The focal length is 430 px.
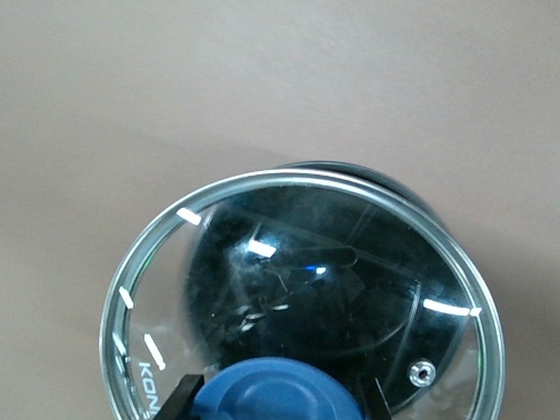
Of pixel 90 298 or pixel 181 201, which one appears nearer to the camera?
pixel 181 201

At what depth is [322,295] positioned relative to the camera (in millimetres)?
209

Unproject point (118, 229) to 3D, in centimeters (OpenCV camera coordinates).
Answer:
(-13.0, 1.6, 35.6)

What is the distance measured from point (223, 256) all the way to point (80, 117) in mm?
208

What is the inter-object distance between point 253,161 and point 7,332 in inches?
10.58

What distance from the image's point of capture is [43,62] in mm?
345

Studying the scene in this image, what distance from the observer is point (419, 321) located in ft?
0.625

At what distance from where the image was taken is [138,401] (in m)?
0.200

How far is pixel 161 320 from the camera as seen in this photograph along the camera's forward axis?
216 millimetres

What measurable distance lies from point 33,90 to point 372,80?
0.853 ft

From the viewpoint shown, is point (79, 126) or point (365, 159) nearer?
point (365, 159)

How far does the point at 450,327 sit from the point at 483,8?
0.228 meters

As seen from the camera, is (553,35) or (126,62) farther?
(126,62)

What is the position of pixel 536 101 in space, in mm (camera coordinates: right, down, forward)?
(181, -77, 296)

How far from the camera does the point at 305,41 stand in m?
0.314

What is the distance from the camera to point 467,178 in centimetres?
31.1

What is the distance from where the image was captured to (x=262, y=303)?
0.697 feet

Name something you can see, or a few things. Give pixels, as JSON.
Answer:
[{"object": "clear glass lid", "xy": [315, 283]}]
